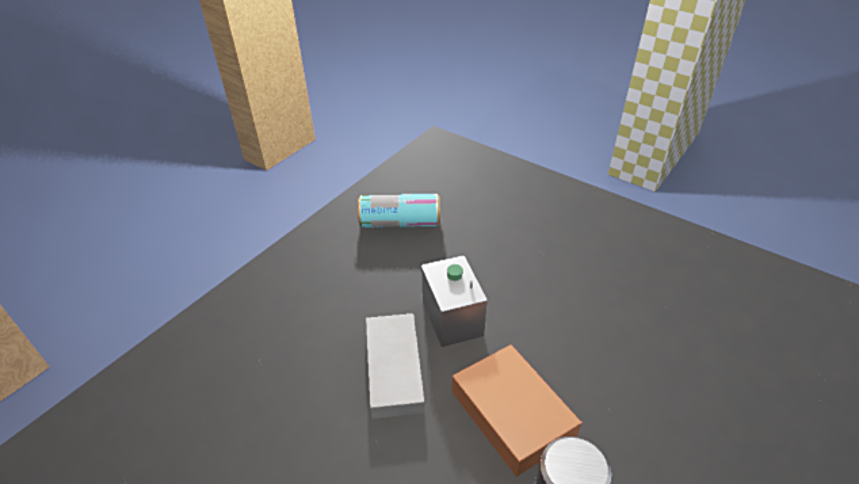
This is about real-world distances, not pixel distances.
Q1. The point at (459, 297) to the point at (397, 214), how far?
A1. About 239 millimeters

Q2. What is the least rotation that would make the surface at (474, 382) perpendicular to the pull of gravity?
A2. About 0 degrees

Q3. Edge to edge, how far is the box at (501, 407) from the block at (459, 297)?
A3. About 54 millimeters

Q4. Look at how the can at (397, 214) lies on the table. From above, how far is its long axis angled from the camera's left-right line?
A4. About 1 degree

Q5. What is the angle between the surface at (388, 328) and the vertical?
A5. About 90 degrees

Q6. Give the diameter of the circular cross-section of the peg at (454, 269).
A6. About 22 millimeters

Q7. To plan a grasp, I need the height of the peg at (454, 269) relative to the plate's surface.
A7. About 11 millimeters

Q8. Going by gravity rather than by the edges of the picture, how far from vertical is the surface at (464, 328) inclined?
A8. About 0 degrees

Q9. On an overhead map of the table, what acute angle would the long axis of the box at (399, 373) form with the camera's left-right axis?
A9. About 84 degrees

